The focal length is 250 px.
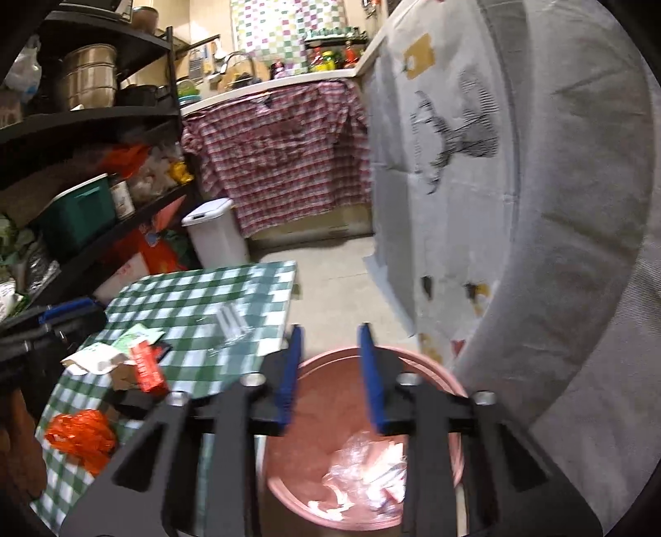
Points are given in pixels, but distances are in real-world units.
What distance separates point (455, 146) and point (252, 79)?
56.14 inches

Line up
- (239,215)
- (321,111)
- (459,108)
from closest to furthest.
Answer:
(459,108), (321,111), (239,215)

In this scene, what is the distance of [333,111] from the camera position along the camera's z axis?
888 millimetres

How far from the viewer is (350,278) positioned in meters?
1.004

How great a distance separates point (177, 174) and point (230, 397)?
120.8 cm

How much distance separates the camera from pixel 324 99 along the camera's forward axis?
2.882 feet

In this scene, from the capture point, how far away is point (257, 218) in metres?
1.114

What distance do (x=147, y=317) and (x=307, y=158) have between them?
888mm

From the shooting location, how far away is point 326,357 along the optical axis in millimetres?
339

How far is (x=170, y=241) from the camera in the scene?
36.90 inches

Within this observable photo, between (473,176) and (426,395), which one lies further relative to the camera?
(473,176)

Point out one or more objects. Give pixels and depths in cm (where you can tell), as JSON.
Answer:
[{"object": "white lidded bin", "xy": [215, 235], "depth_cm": 94.2}, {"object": "red checked cloth", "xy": [281, 161], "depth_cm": 101.9}, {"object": "orange plastic bag", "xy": [81, 438]}, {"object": "clear plastic wrapper", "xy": [231, 326]}, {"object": "green checked table", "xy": [186, 298], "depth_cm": 44.8}, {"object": "pink bucket", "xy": [322, 417], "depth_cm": 37.4}]

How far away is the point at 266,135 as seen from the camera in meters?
0.954

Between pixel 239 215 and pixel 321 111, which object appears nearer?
pixel 321 111

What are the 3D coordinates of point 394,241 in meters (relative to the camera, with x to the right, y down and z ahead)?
(0.193, -0.087, 0.743)

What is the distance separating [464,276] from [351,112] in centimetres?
85.5

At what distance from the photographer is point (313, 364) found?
1.093 feet

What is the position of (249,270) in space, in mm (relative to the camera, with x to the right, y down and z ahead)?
(-168, -1, 509)
